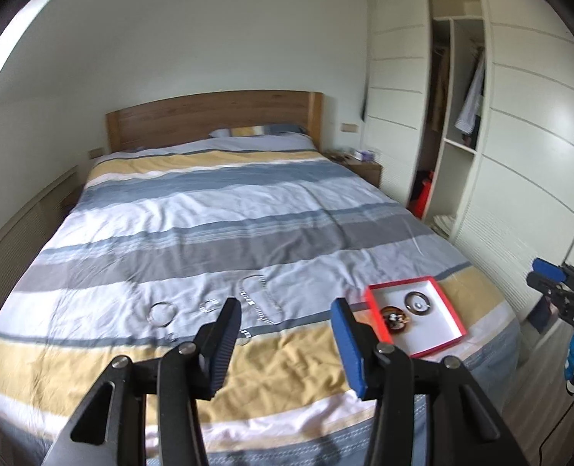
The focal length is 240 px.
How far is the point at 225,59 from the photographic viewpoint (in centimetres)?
147.0

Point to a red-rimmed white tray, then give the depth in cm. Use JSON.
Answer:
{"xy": [449, 330], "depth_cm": 44.2}

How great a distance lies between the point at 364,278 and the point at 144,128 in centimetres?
191.1

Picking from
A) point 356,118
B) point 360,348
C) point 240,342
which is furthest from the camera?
point 356,118

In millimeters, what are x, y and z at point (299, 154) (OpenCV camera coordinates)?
(85, -553, 1592)

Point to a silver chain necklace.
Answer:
(260, 300)

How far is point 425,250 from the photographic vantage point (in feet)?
2.287

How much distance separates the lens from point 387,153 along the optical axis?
1.849m

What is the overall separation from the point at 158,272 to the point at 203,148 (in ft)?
3.806

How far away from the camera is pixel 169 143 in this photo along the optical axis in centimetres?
164.9

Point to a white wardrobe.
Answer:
(520, 156)

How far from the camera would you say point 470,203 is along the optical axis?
1.128m

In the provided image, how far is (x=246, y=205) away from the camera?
0.923 m

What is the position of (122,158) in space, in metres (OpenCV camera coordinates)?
(-1.145, -0.529, 1.293)

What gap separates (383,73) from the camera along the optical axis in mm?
1614

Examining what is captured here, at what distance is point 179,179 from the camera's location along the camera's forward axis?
1181 mm

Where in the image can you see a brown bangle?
[395,318]

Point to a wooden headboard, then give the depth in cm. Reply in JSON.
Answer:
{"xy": [213, 118], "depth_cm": 166.7}

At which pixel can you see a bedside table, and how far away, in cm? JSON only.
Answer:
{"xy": [357, 164], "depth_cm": 189.3}

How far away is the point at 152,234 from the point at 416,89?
189.8 centimetres

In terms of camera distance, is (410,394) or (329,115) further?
(329,115)

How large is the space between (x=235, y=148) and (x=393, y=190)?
1325 mm
